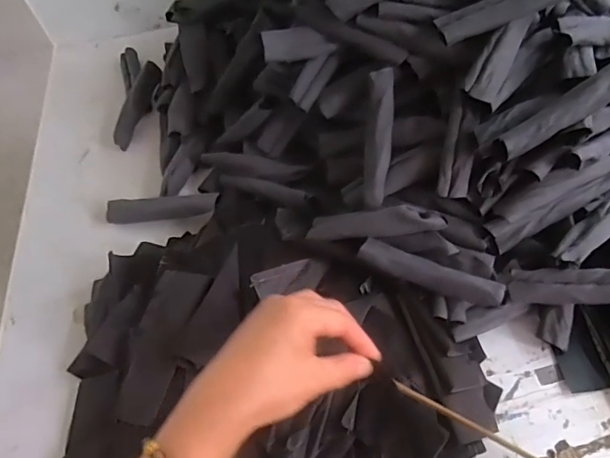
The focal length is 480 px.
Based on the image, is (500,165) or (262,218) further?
(262,218)

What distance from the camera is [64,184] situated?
0.691m

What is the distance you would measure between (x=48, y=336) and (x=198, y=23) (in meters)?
0.439

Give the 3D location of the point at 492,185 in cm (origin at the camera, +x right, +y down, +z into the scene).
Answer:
(19.7, -4.6, 48.3)

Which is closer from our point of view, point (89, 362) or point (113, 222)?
point (89, 362)

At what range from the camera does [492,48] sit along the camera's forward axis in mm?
453

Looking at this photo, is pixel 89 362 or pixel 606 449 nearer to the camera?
pixel 606 449

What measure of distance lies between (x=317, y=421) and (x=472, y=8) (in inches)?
16.61

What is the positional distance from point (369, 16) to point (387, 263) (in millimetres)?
257

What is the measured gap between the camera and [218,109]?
26.04 inches

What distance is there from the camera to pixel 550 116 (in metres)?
0.427

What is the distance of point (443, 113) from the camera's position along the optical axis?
1.627 feet

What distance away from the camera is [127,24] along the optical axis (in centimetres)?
89.3

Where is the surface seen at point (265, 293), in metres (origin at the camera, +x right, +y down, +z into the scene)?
(-0.037, 0.063, 0.485)

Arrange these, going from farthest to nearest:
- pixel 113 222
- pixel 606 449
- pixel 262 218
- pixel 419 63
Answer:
pixel 113 222 > pixel 262 218 > pixel 419 63 > pixel 606 449

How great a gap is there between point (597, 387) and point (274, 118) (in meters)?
0.458

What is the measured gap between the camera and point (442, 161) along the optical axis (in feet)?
1.611

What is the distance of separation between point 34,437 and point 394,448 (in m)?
0.350

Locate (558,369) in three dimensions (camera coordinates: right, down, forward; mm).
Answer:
(255, 141, 456)

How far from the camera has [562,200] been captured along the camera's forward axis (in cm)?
47.2

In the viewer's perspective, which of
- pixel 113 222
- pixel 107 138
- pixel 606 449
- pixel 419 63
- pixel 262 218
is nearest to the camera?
pixel 606 449

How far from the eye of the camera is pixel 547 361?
1.515 ft

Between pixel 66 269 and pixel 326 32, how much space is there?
0.416 m
